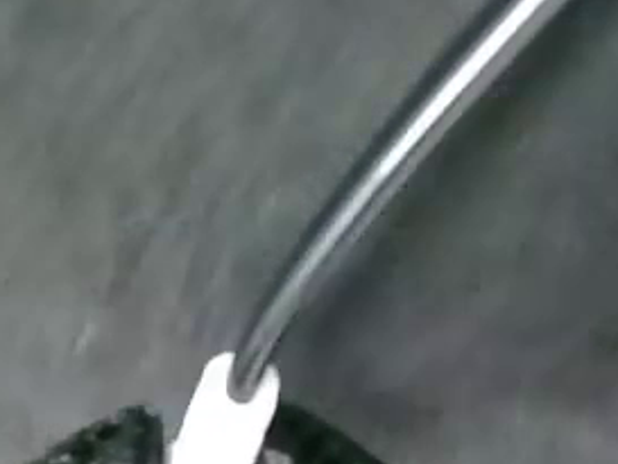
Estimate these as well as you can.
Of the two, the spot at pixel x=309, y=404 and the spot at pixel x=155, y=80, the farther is the spot at pixel x=309, y=404.
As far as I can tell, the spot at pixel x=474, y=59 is 8.5 centimeters from the camera.
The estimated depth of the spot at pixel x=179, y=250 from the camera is 11.7 centimeters.
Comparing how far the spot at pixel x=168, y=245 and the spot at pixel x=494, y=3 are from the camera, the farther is the spot at pixel x=168, y=245.
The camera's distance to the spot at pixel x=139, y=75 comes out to 10.0 centimeters.
